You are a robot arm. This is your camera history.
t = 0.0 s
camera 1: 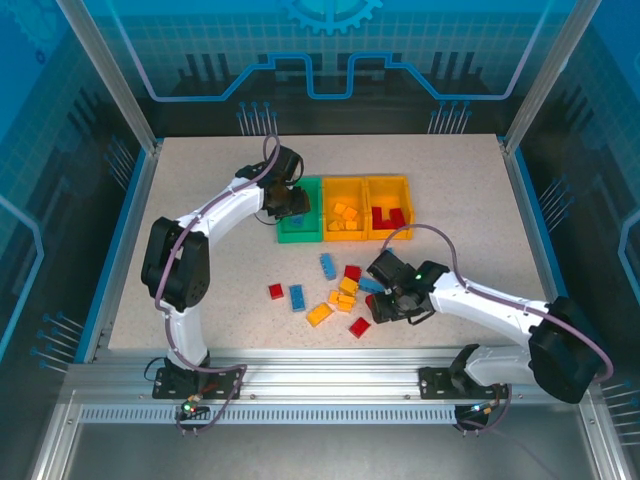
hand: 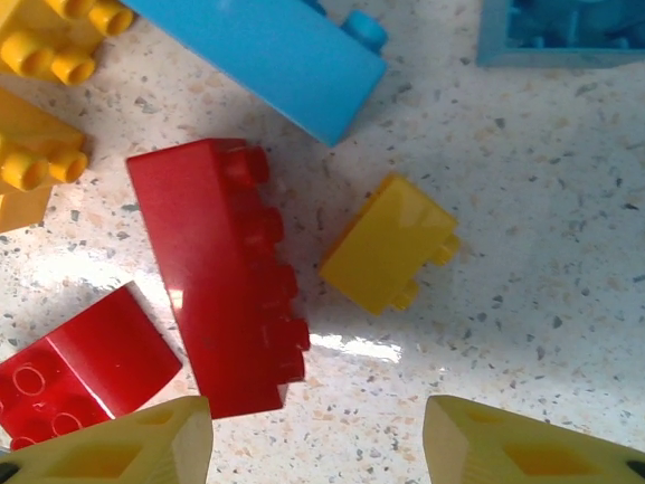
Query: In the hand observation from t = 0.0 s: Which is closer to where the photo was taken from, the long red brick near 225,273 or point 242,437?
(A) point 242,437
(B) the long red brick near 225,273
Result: (B)
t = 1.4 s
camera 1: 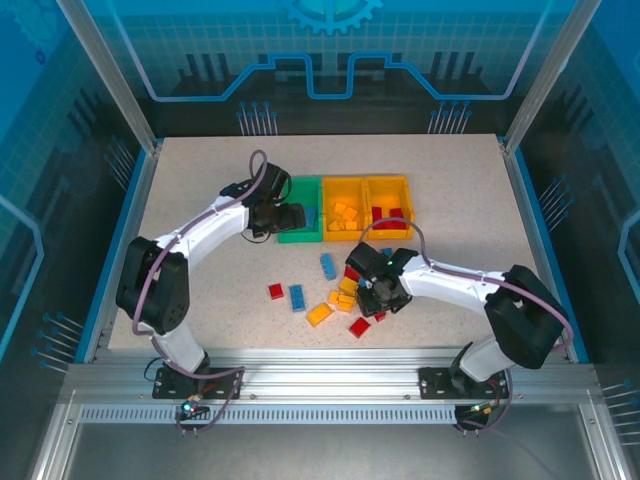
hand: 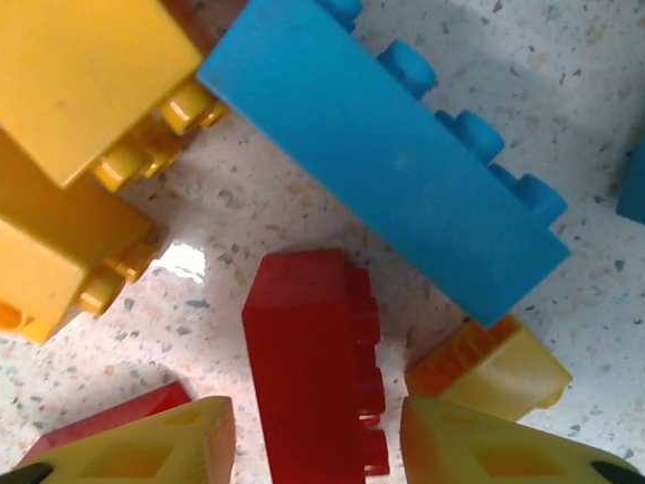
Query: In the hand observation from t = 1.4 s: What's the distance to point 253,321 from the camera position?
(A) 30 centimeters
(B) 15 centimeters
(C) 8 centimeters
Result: (C)
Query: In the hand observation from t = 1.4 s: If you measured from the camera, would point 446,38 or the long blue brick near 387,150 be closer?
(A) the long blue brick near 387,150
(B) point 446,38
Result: (A)
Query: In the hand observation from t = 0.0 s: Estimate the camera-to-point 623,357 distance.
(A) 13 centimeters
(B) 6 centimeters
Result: (A)
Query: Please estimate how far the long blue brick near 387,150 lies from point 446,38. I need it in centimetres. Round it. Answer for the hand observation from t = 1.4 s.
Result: 4 centimeters
